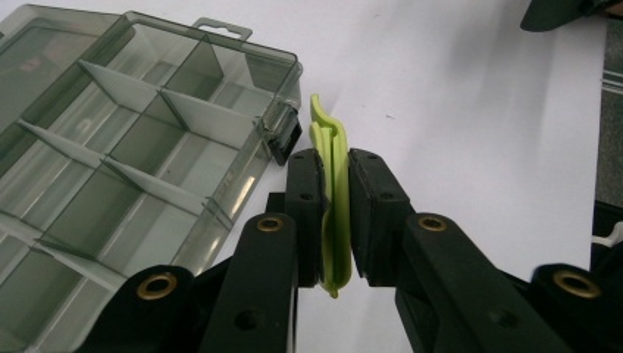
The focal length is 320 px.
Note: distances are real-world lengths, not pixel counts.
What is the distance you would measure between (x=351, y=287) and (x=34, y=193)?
0.667 ft

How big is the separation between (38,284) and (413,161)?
206 millimetres

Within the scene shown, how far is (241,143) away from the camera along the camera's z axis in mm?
193

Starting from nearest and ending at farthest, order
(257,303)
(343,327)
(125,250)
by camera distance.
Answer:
(257,303), (343,327), (125,250)

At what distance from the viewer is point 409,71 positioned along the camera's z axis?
225 mm

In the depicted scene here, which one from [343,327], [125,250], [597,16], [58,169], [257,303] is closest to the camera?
[257,303]

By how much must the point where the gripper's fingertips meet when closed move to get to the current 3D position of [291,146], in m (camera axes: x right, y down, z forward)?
(-0.022, -0.021, 0.085)

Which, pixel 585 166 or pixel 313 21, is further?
pixel 313 21

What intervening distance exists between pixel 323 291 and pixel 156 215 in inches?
4.23

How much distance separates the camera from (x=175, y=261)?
0.134m

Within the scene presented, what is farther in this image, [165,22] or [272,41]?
[272,41]

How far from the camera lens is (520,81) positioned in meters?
0.215

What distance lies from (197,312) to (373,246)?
0.140 ft

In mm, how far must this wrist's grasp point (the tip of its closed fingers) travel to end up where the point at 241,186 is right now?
78

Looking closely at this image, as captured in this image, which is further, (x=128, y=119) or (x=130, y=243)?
(x=128, y=119)

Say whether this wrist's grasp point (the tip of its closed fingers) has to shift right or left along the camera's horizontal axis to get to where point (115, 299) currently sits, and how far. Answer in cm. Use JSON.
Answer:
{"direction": "left", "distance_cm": 4.4}

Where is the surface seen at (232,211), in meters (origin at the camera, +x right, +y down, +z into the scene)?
(-0.043, 0.019, 0.175)

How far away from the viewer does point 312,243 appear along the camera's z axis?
0.079 metres

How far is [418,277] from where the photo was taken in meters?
0.069

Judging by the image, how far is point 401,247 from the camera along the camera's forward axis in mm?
80

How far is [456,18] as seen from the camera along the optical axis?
0.808 ft

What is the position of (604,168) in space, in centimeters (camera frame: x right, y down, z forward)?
(77.9, -2.2, 84.2)

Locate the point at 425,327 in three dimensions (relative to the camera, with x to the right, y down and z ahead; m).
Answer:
(0.024, 0.031, 0.066)

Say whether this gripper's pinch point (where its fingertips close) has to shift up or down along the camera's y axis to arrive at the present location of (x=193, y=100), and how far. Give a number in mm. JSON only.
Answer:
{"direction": "up", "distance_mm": 43}

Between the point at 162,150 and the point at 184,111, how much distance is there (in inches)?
1.19

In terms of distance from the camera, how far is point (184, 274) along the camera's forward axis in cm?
6.2
